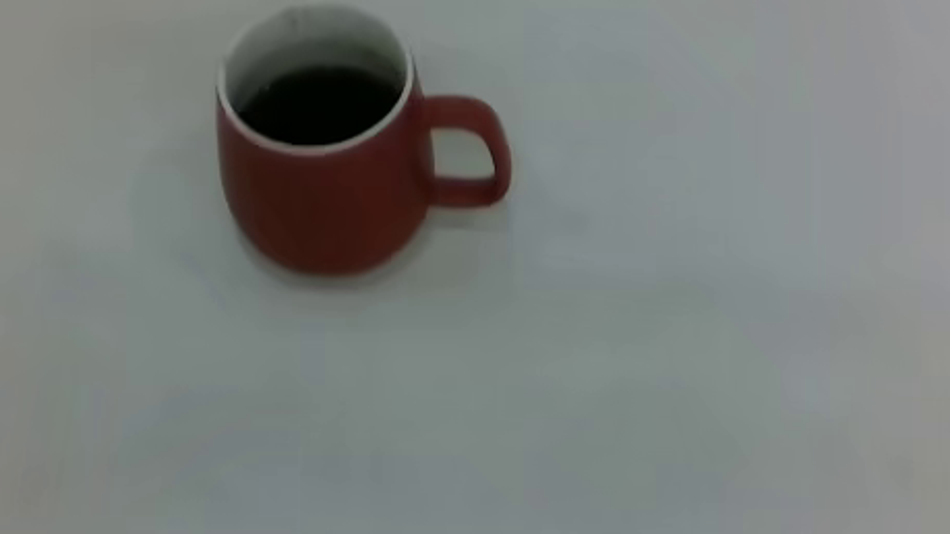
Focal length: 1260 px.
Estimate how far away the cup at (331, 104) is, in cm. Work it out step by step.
True size ≈ 11.2 cm
Edges: (283, 13), (406, 243)
Size in the image = √((406 - 283)² + (243 - 13)²) = 261 px
Distance from the camera = focal length × true size / size in the image = 1260 × 11.2 / 261 = 54.1 cm
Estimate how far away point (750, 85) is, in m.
0.615
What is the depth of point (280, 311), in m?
0.555
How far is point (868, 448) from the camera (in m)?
0.520
